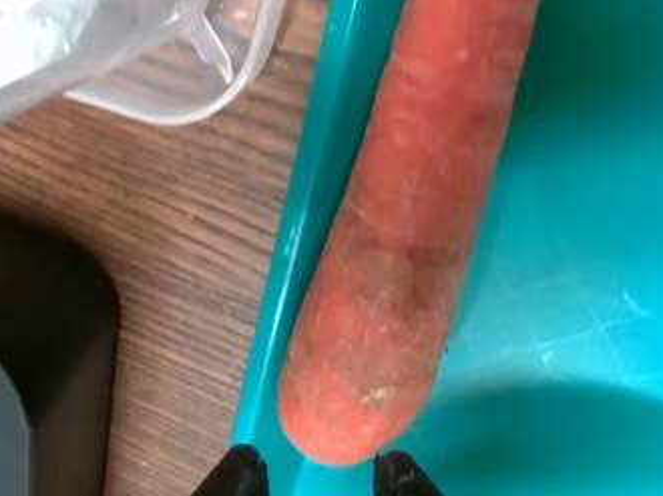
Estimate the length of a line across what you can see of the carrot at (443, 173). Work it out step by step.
Physical size ≈ 2.2 cm
Endpoints: (362, 146), (489, 188)
Size in the image = √((489 - 362)² + (188 - 146)²) = 134 px
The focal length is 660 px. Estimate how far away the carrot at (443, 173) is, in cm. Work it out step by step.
Distance from the camera = focal length · physical size / size in the image = 660 · 2.2 / 134 = 10.8 cm
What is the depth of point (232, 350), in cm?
16.4
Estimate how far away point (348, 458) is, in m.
0.126
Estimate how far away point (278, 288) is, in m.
0.130
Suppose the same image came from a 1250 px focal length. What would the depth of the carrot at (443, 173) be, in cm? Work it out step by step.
Distance from the camera = focal length · physical size / size in the image = 1250 · 2.2 / 134 = 20.5 cm
